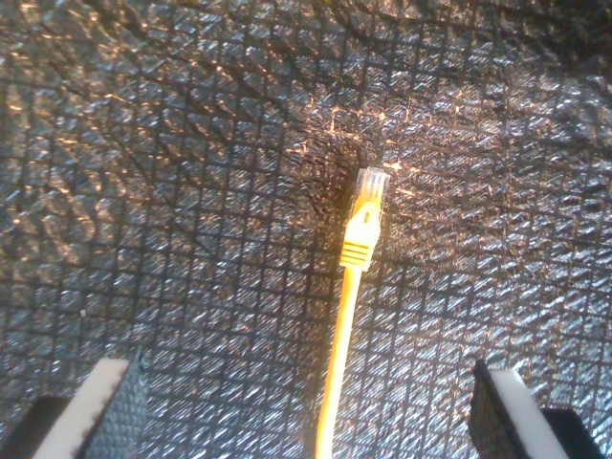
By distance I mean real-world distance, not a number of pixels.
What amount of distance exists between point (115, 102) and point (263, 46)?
0.06 m

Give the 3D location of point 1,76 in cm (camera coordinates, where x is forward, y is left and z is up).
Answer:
(20.6, 10.9, 5.3)

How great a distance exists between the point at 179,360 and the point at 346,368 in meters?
0.06

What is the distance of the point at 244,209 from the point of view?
218mm

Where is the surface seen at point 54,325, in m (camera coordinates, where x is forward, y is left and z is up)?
(0.217, 0.096, -0.036)

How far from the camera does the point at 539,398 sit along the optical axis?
9.00 inches

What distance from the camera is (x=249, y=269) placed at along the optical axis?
22.0 cm

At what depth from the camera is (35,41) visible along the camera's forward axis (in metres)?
0.20

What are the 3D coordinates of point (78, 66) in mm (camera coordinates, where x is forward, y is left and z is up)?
(208, 83, 57)

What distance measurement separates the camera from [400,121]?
21.8 centimetres

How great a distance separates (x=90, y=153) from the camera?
0.21 metres

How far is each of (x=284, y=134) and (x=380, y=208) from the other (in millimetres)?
45

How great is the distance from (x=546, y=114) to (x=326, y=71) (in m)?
0.08

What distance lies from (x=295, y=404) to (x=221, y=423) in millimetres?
29

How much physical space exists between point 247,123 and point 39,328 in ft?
0.35

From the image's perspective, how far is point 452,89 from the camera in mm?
217

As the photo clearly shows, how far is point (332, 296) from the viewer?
0.733ft

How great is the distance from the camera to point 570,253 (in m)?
0.23
